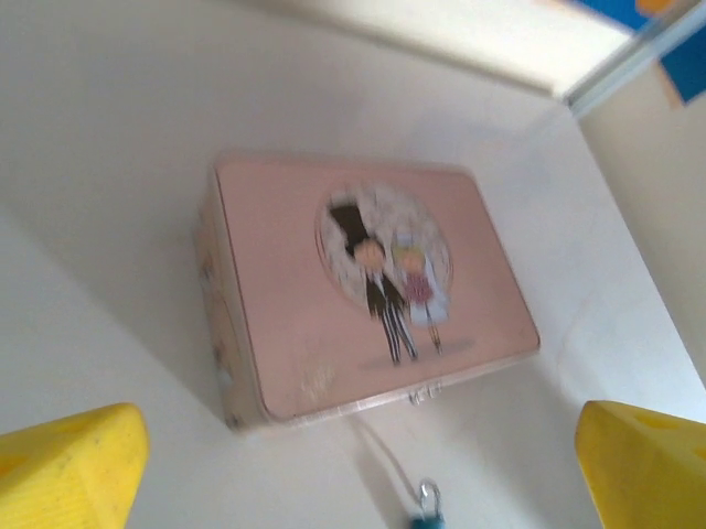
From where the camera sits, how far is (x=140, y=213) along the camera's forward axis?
1.092 ft

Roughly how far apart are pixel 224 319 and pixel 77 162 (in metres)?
0.173

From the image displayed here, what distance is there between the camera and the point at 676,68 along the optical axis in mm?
707

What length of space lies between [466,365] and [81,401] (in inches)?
9.99

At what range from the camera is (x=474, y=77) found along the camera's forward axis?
665mm

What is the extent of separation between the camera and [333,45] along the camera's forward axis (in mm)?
531

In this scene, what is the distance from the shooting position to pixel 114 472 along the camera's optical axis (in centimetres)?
8.3

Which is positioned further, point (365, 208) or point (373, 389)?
point (365, 208)

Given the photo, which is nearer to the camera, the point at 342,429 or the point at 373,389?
the point at 373,389

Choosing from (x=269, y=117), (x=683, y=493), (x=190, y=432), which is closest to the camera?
(x=683, y=493)

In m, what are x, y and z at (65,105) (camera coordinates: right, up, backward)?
(-0.228, 0.124, -0.339)

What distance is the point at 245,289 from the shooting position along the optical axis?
0.840ft

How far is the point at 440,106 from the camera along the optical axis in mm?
587

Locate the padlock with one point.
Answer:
[425, 513]

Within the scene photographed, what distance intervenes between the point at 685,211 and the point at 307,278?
69.8 centimetres

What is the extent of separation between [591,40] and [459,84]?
10.76 inches

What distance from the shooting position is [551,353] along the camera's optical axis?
1.599 ft

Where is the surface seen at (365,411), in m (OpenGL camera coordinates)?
(0.010, -0.122, -0.353)
